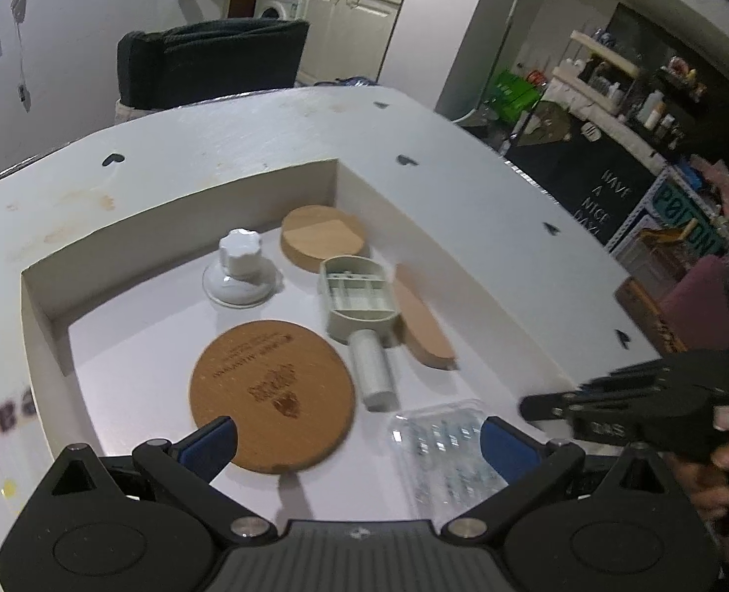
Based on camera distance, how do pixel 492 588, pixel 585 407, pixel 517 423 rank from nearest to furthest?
pixel 492 588 < pixel 585 407 < pixel 517 423

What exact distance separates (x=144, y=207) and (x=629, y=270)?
5.001 ft

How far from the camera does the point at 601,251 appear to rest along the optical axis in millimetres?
459

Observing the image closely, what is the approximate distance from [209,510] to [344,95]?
0.623 m

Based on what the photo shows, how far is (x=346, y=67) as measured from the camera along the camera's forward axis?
6.288 feet

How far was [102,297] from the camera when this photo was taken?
217 mm

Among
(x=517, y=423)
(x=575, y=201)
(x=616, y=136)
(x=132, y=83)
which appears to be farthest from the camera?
(x=575, y=201)

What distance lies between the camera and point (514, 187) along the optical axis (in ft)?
1.604

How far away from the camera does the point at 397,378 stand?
239 mm

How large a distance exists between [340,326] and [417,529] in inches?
7.08

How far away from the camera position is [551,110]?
1290mm

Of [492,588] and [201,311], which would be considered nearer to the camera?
[492,588]

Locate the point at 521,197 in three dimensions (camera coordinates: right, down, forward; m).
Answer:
(0.220, -0.143, 0.476)

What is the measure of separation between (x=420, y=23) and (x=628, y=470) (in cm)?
196.4

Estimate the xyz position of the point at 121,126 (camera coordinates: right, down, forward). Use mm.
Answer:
(-312, -231, 367)

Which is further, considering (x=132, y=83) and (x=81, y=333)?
(x=132, y=83)

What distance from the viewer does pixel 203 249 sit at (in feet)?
0.878

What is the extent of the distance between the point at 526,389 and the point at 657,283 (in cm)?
130.7

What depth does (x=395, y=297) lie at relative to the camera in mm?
252

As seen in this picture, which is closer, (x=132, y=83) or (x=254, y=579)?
(x=254, y=579)

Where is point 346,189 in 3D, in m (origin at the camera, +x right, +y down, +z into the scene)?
(-0.015, -0.094, 0.313)

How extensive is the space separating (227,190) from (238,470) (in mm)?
194

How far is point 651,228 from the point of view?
3.504 feet
